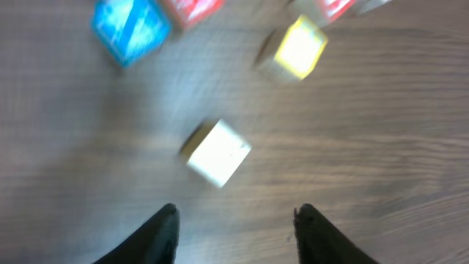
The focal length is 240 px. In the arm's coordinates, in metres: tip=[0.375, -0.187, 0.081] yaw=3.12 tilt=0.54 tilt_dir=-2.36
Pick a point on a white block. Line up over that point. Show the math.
White block: pixel (215, 150)
Where the gripper would land: (187, 167)
Gap right in the picture ≈ 0.013 m
Gap up in the picture ≈ 0.017 m
Picture right, in the arm's axes = (cos(yaw), sin(yaw)) = (cos(3.12), sin(3.12)) = (-1.000, 0.022)
Picture up, in the arm's axes = (-sin(yaw), cos(yaw)) = (-0.022, -1.000)
Move = gap right × picture right + gap up × picture up = 0.013 × (-1.000, 0.022) + 0.017 × (-0.022, -1.000) = (-0.013, -0.017) m
New position = tip + move = (0.375, -0.187) + (-0.013, -0.017) = (0.362, -0.204) m
Distance to move = √((-0.013)² + (-0.017)²) = 0.021 m
Lined up before moving (within 0.02 m)? 0.021 ≥ 0.02, so no
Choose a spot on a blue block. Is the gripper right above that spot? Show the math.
Blue block: pixel (130, 25)
Where the gripper would land: (187, 167)
Gap right in the picture ≈ -0.037 m
Gap up in the picture ≈ 0.089 m
Picture right, in the arm's axes = (cos(yaw), sin(yaw)) = (cos(3.12), sin(3.12)) = (-1.000, 0.022)
Picture up, in the arm's axes = (-sin(yaw), cos(yaw)) = (-0.022, -1.000)
Move = gap right × picture right + gap up × picture up = -0.037 × (-1.000, 0.022) + 0.089 × (-0.022, -1.000) = (0.035, -0.090) m
New position = tip + move = (0.375, -0.187) + (0.035, -0.090) = (0.410, -0.277) m
Distance to move = √(0.035² + (-0.090)²) = 0.097 m
Lined up (within 0.02 m)? 0.097 ≥ 0.02, so no
